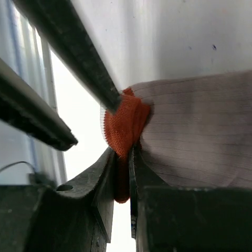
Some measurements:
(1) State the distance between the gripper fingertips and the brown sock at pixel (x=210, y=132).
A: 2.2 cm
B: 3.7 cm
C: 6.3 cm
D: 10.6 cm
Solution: C
